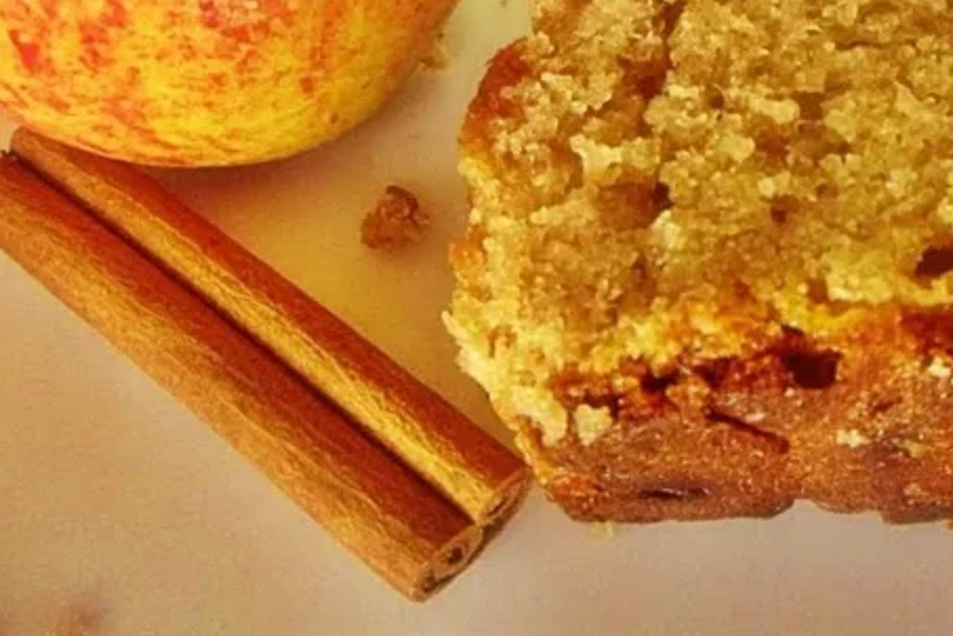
1. How far off is the cinnamon stick at (291,327) from whoever took this picture?
(A) 561 mm (B) 138 mm (C) 1132 mm (D) 278 mm
D
2. Determine the length of the cinnamon stick at (291,327).
(A) 35 mm (B) 70 mm
B
